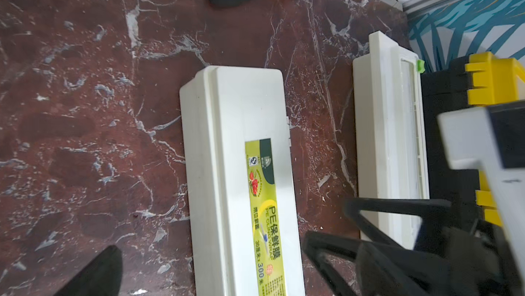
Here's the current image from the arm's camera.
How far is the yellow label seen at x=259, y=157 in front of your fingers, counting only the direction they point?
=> 12 cm
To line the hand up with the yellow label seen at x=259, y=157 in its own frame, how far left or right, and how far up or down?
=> Right 2 cm / down 4 cm
